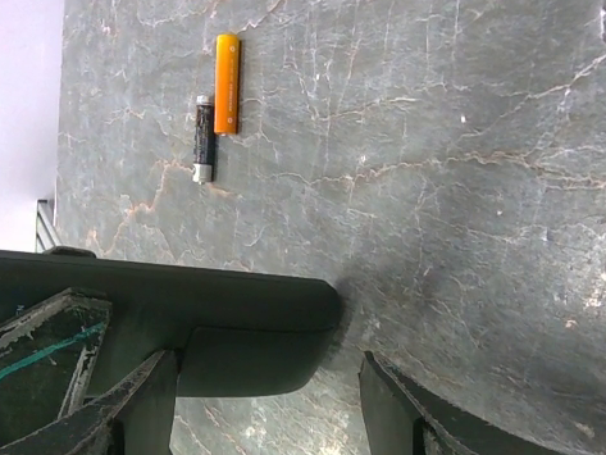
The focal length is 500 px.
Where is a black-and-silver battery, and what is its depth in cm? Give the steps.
Position in the image: (205, 135)
Endpoints: (204, 95), (204, 182)
Span in the image = 182 − 95 = 87 px
True span ≈ 4.2 cm
Depth = focal length × true span ÷ span in the image = 500 × 4.2 ÷ 87 = 24.1 cm
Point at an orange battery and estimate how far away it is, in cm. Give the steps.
Position in the image: (228, 45)
Endpoints: (225, 132), (228, 35)
Span in the image = √((228 − 225)² + (132 − 35)²) = 97 px
True span ≈ 4.2 cm
Depth = focal length × true span ÷ span in the image = 500 × 4.2 ÷ 97 = 21.6 cm
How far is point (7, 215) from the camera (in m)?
0.597
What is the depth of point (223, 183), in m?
0.251
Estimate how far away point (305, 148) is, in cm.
19.7
